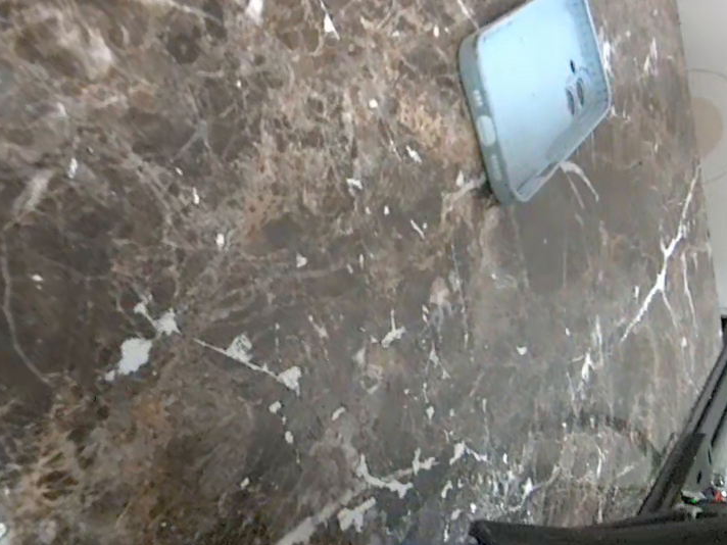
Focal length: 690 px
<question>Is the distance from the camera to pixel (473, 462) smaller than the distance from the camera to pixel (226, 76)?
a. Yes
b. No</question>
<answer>b</answer>
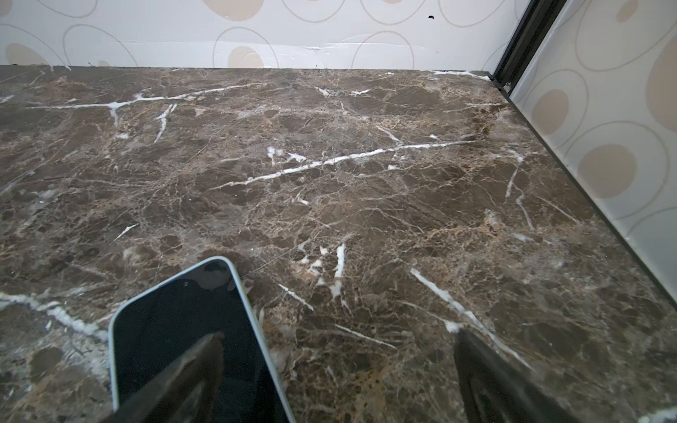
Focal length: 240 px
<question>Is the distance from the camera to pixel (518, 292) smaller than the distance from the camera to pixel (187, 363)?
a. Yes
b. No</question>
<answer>b</answer>
